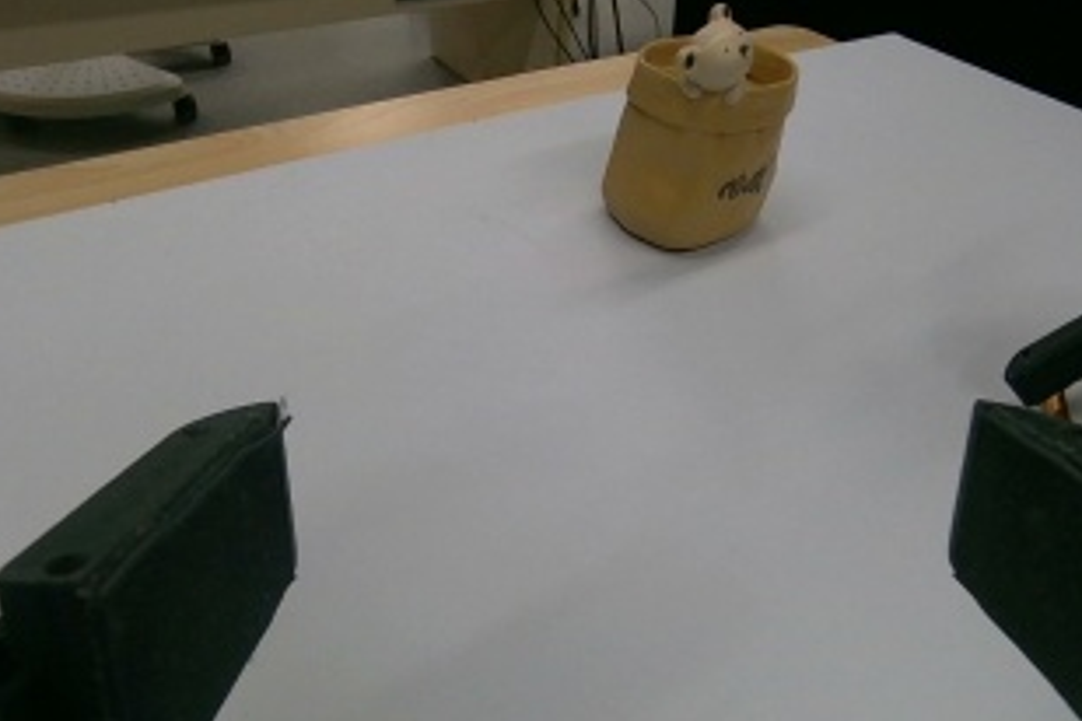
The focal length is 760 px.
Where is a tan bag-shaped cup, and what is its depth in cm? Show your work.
Pixel: (695, 155)
Edge pixels: (622, 123), (774, 163)
Apparent size = √((774 − 622)² + (163 − 123)²) = 157 px
True size ≈ 7.3 cm
Distance from the camera = focal length × true size / apparent size = 760 × 7.3 / 157 = 35.3 cm
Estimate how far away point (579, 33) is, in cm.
178.5
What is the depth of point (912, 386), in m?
0.302
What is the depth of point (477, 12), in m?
1.836
